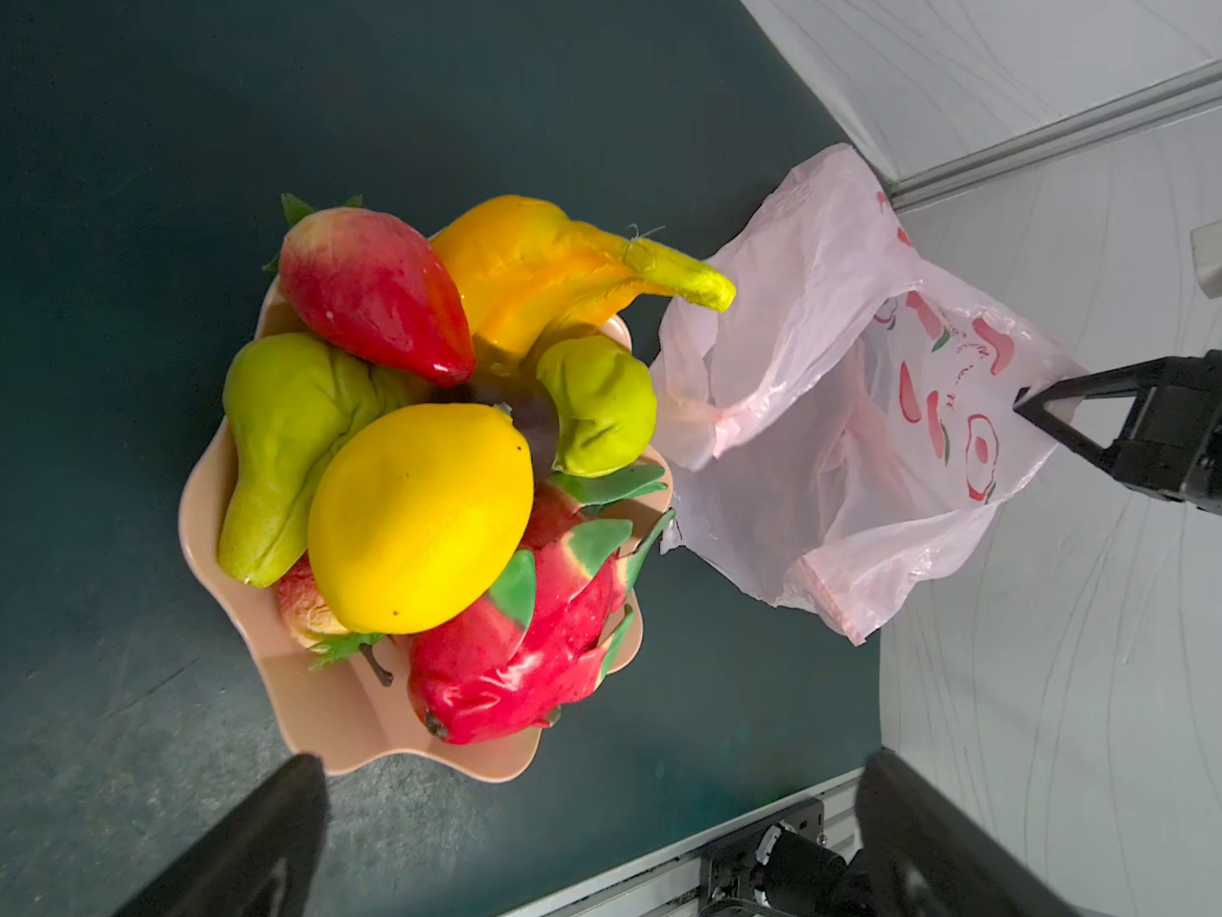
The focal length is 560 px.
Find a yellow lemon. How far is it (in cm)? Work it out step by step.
Location: (423, 500)
Edge pixels: (309, 518), (527, 518)
Size in pixels = 527 - 309 = 218 px
Physical size: about 7.1 cm
Distance = focal length * physical size / size in pixels = 560 * 7.1 / 218 = 18.2 cm
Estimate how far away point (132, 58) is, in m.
0.236
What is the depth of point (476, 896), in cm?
33.5
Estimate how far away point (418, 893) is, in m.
0.310
